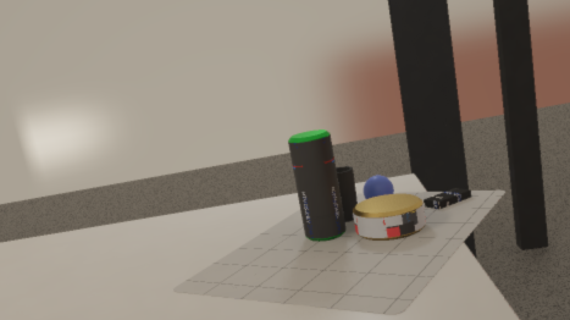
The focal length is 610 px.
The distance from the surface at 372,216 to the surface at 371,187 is 13.8 cm.
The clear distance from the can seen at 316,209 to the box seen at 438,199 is 11.8 cm.
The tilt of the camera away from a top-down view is 80 degrees.
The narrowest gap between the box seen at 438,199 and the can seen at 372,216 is 4.3 cm.
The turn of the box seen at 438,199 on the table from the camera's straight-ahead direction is 60 degrees.
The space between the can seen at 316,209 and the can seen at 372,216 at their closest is 1.3 cm.
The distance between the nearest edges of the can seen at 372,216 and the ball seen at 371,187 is 5.3 cm.
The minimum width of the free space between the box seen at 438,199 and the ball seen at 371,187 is 4.8 cm.
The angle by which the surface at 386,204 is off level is 0 degrees.
